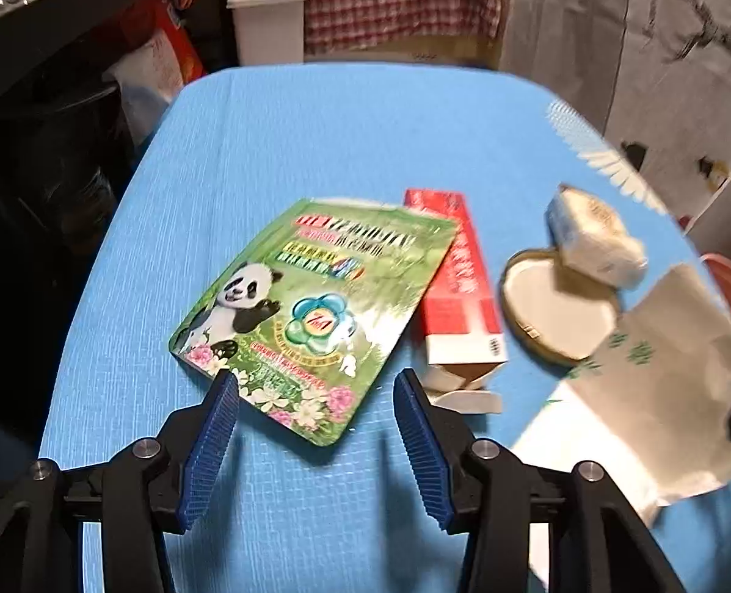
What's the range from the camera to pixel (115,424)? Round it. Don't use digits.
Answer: thirteen centimetres
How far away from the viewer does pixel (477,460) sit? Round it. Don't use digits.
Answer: eight centimetres
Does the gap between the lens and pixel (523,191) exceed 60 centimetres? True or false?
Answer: false
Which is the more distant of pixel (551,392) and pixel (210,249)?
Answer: pixel (210,249)
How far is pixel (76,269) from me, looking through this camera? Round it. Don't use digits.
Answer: thirty-two centimetres
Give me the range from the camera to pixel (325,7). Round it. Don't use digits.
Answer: eighty-three centimetres
